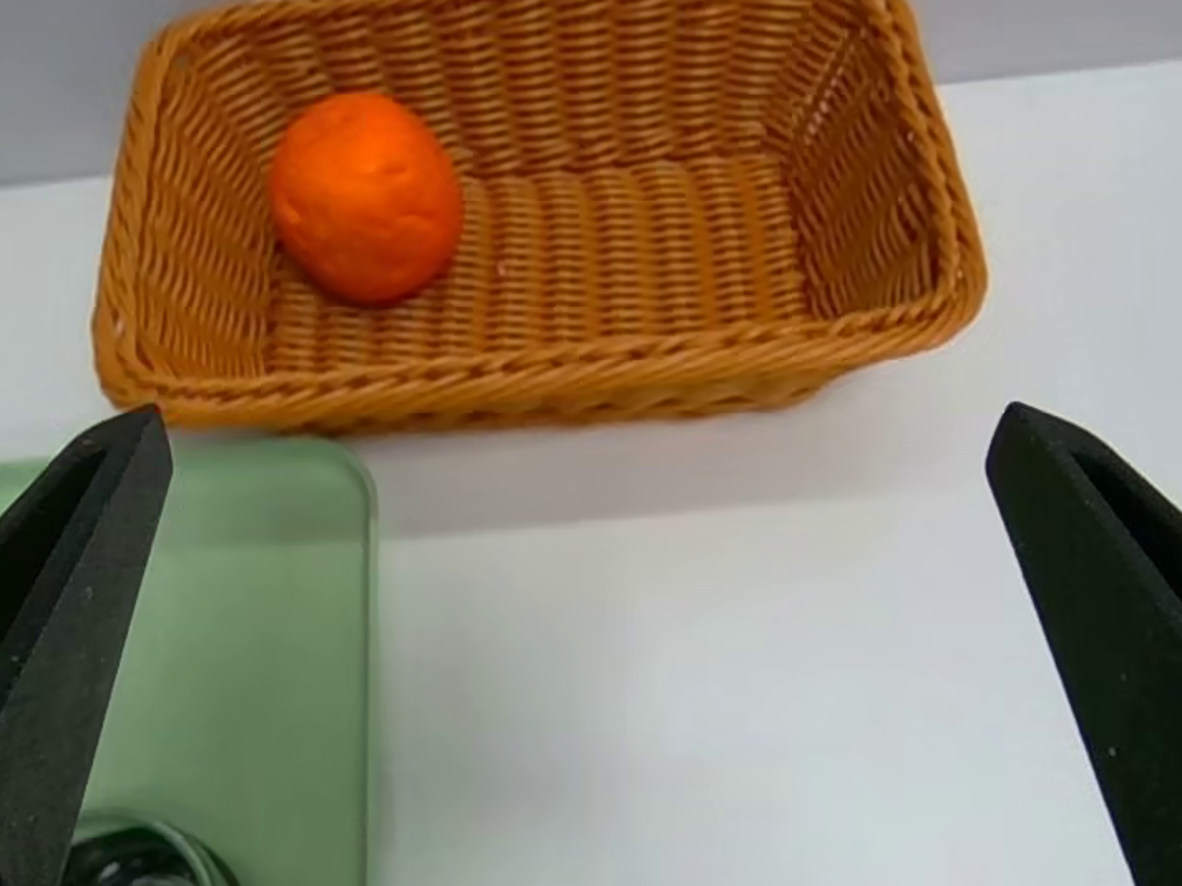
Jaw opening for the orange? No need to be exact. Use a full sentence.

The estimated width of the orange is 7cm.

